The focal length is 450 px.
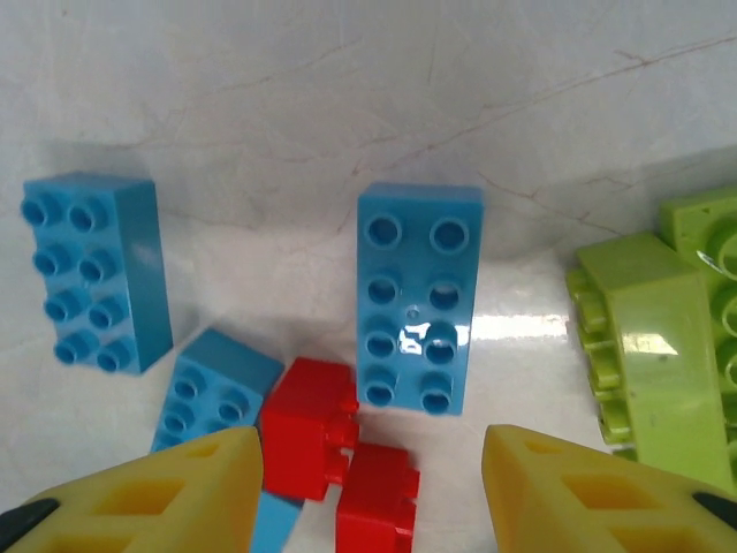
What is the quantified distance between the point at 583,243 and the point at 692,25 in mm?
55

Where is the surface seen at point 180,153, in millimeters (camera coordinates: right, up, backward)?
(-57, 39, -140)

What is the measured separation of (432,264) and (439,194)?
0.018 m

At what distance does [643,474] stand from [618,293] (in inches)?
1.63

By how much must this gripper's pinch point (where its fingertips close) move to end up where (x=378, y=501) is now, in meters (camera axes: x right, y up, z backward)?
(0.003, -0.036, -0.050)

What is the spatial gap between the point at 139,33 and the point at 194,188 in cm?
4.5

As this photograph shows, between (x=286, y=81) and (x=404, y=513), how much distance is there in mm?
136

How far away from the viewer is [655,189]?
11.6 cm

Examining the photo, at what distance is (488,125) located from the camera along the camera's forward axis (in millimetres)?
119

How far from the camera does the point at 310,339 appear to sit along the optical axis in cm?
15.5

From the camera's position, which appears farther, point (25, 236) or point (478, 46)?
point (25, 236)

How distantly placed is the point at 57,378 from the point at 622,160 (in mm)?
221

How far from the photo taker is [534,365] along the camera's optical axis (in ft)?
0.464

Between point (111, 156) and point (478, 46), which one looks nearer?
point (478, 46)

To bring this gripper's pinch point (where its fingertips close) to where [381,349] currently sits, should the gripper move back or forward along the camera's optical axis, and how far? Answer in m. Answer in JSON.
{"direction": "forward", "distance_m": 0.035}

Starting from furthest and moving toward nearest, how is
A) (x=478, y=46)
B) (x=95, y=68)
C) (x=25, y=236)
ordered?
(x=25, y=236)
(x=95, y=68)
(x=478, y=46)

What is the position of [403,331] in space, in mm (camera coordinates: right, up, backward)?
(11, -14, -124)

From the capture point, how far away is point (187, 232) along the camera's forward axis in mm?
150

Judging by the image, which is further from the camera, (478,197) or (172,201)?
(172,201)

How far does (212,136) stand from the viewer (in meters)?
0.136

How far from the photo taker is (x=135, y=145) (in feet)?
0.467

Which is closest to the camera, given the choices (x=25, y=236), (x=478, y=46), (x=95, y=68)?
(x=478, y=46)

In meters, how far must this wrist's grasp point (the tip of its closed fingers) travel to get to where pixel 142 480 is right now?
0.043

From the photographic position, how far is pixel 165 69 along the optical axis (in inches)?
5.18

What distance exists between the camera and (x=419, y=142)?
12.4cm

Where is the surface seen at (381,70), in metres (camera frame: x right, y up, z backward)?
(0.005, 0.055, -0.120)

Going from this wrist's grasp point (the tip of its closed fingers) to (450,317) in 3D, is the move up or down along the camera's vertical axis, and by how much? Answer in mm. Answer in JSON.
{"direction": "up", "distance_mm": 25}
